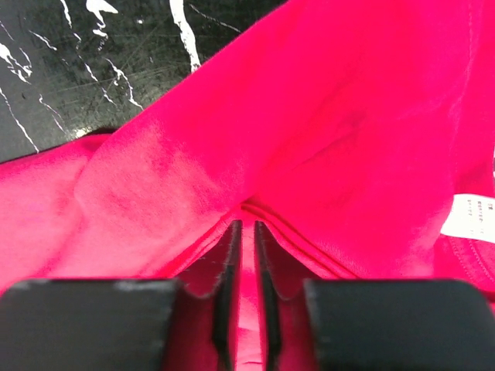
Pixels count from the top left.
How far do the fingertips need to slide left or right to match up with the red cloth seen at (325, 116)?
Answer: right 3.4 centimeters
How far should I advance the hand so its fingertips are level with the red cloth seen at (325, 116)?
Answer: roughly 2.7 centimeters
